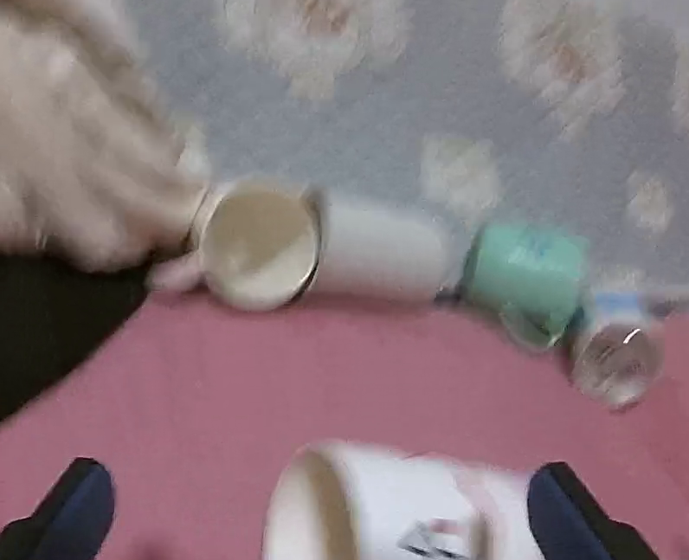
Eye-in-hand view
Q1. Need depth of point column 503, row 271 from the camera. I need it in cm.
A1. Somewhere near 41.6 cm.

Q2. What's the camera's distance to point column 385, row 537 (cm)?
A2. About 11.9 cm from the camera.

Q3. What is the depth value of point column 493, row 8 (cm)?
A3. 50.2 cm, roughly.

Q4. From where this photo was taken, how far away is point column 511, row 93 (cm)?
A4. Looks like 53.0 cm.

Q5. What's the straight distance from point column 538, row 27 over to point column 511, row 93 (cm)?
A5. Roughly 9.0 cm in a straight line.

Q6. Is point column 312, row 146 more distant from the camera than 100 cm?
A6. No.

